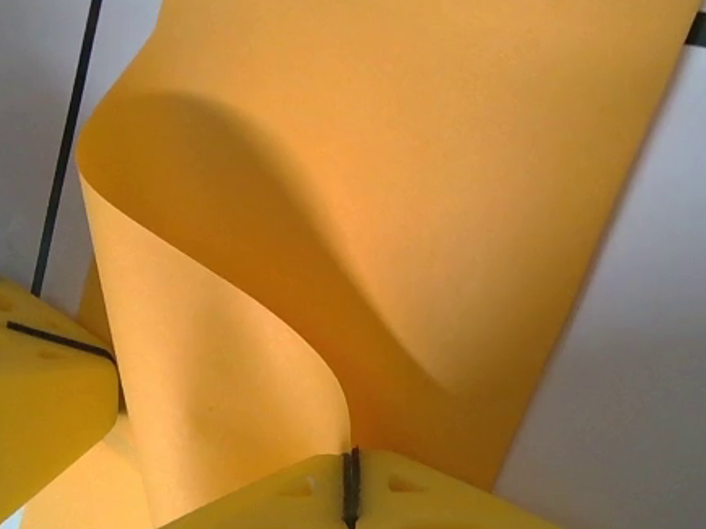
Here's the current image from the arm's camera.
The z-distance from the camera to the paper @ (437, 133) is 3.7 in.
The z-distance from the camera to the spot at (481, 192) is 3.6 in.
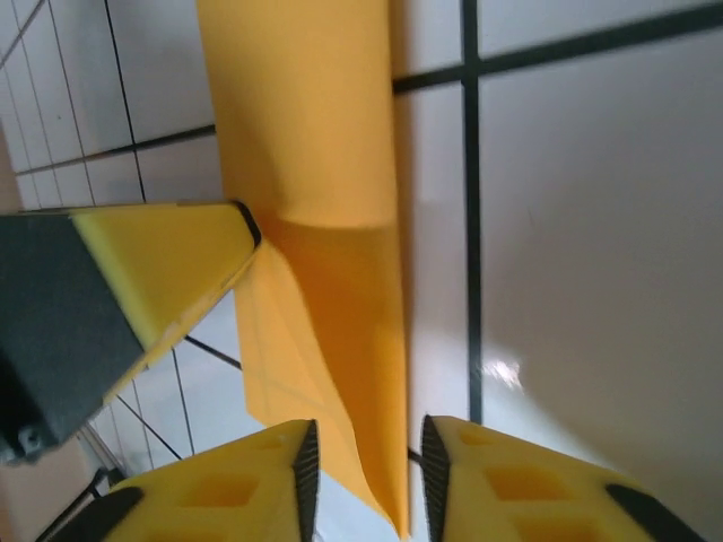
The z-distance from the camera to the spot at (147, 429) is 13.6 in.
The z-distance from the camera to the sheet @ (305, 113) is 4.9 in.
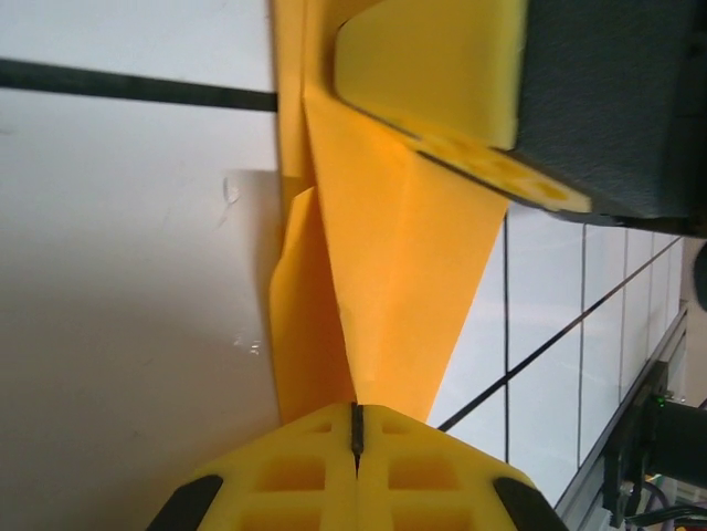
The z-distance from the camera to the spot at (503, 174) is 3.8 in.
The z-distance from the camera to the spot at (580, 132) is 3.0 in.
